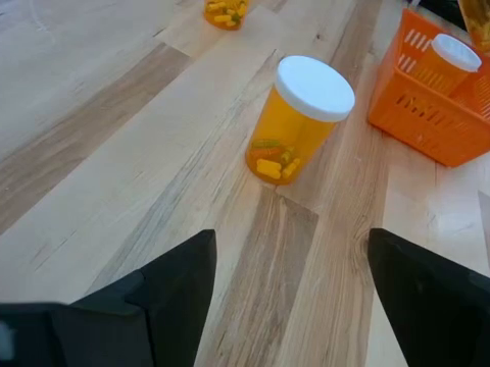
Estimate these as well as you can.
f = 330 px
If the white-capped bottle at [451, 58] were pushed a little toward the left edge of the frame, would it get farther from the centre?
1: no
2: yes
1

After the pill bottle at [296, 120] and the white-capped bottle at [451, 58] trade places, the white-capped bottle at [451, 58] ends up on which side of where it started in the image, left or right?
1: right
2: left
2

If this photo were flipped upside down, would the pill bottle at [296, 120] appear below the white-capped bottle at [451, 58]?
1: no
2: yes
1

